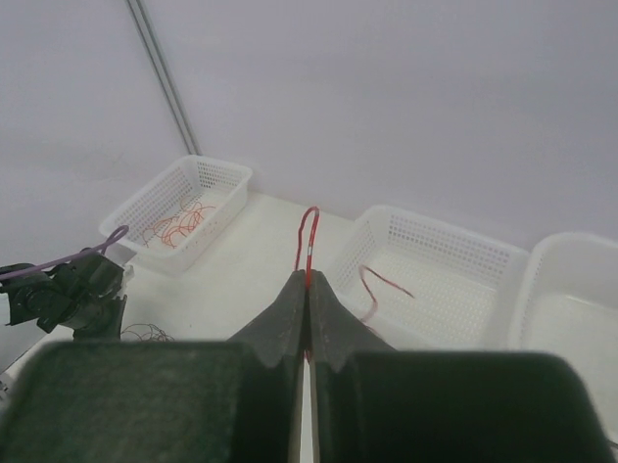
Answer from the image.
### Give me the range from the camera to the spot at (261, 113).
Close to 89 cm.

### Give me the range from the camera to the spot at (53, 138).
Close to 80 cm.

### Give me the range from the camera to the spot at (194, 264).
Close to 94 cm.

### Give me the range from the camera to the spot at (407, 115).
Close to 69 cm.

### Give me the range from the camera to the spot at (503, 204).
Close to 71 cm.

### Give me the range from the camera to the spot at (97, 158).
Close to 90 cm.

